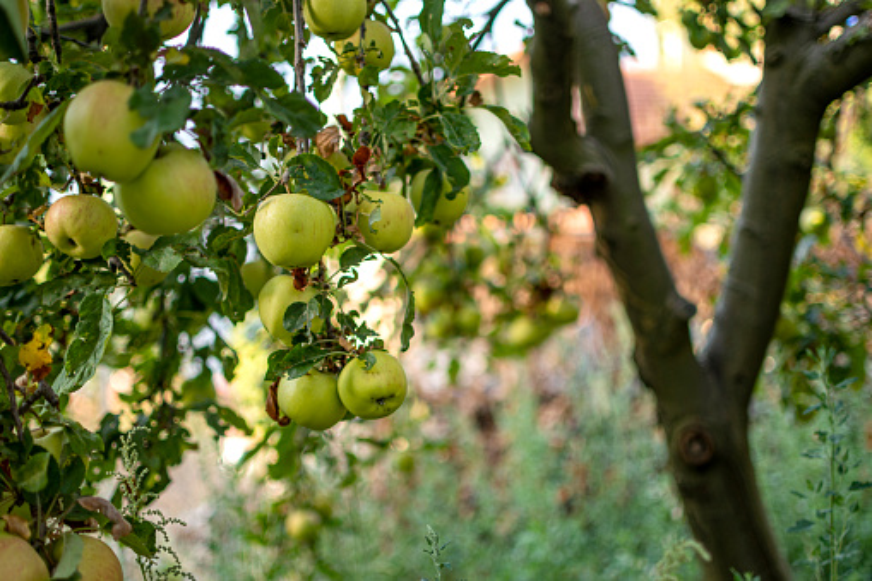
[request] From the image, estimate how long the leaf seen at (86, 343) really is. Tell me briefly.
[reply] Roughly 8.4 centimeters at its longest.
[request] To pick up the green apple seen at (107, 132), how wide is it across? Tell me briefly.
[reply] The green apple seen at (107, 132): about 6.5 centimeters.
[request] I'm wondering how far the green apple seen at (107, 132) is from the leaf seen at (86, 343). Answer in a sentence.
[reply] It's about 21.8 centimeters.
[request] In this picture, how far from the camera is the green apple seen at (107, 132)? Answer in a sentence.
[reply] Its depth is about 75.2 centimeters.
